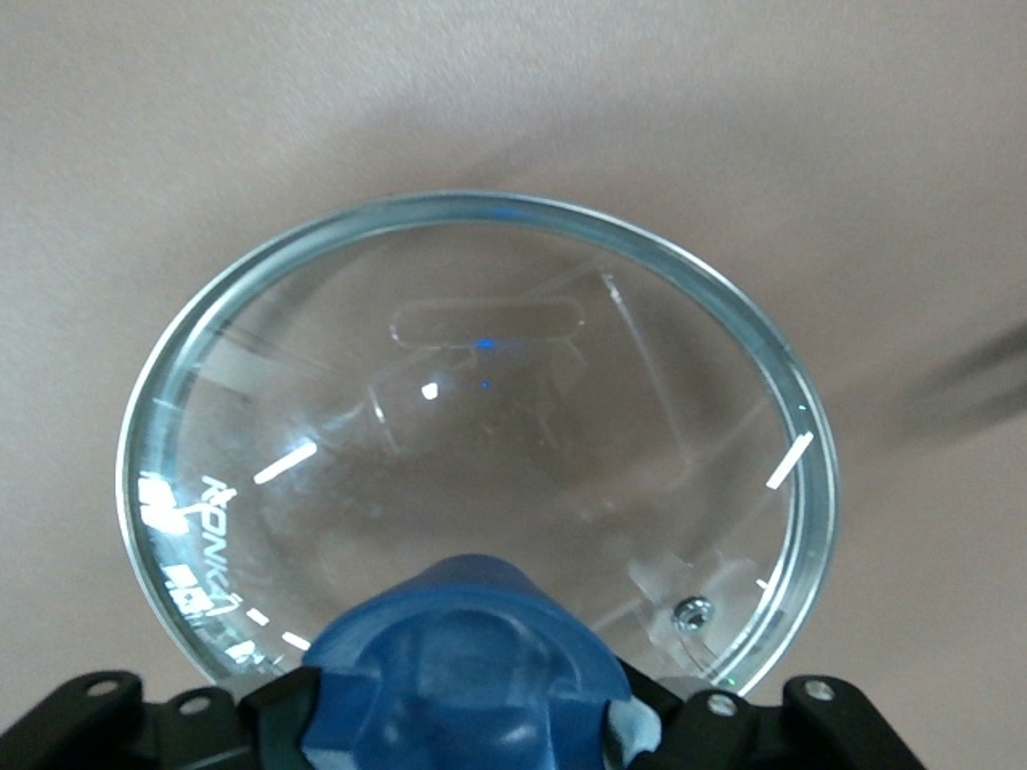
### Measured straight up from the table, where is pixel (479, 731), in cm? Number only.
9.8

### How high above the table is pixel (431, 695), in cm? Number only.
9.2

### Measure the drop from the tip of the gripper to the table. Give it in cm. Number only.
4.4

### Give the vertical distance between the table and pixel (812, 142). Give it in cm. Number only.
0.0

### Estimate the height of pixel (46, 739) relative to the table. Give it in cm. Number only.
10.7

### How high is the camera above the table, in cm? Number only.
17.2

